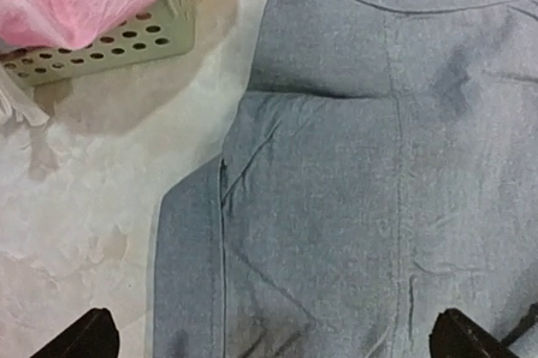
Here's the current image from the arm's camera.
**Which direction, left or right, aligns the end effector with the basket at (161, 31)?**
left

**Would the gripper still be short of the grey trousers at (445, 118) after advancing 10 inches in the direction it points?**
Nope.

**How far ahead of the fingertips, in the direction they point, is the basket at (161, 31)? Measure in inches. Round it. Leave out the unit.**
6

